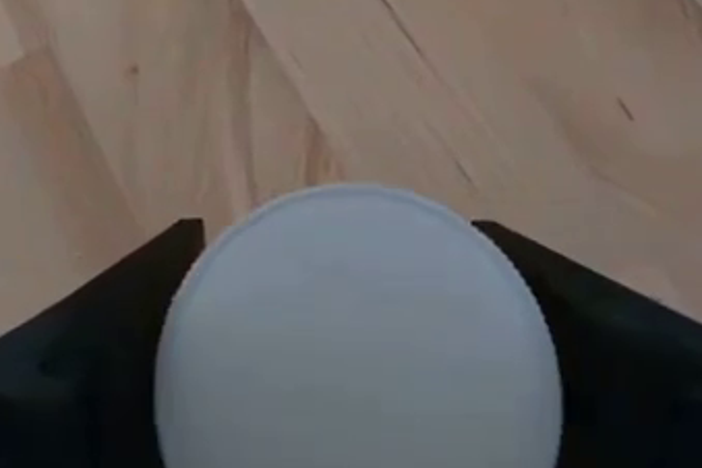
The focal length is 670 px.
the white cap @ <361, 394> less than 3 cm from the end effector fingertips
no
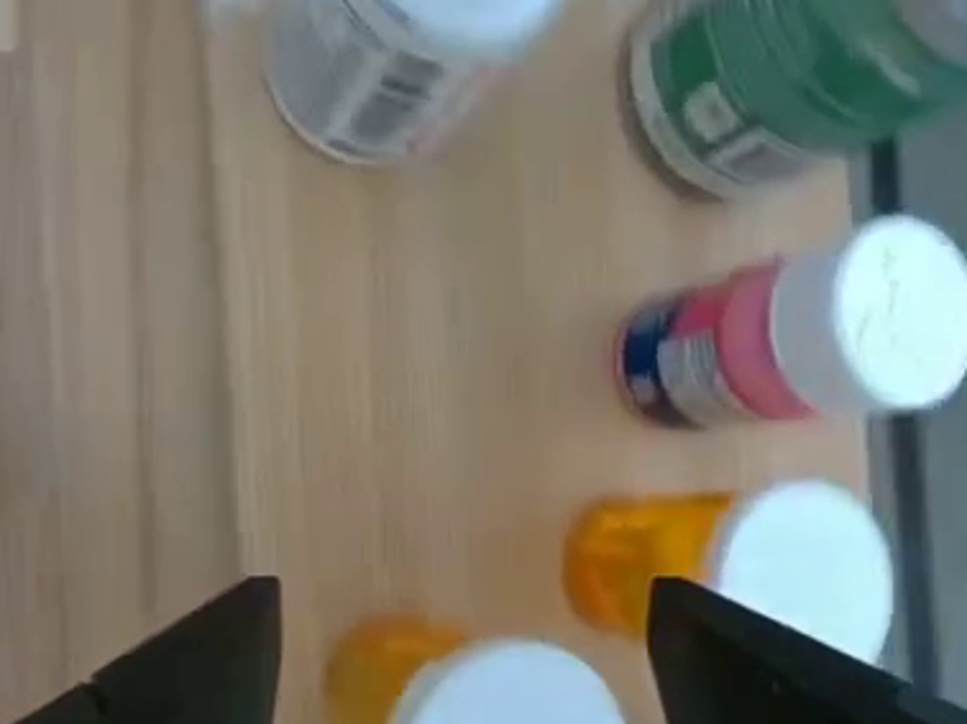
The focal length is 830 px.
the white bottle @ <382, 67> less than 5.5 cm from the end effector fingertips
no
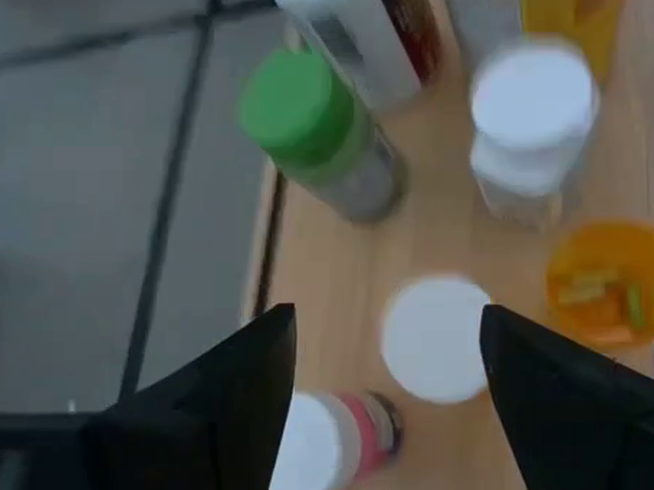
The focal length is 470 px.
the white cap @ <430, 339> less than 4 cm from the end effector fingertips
no
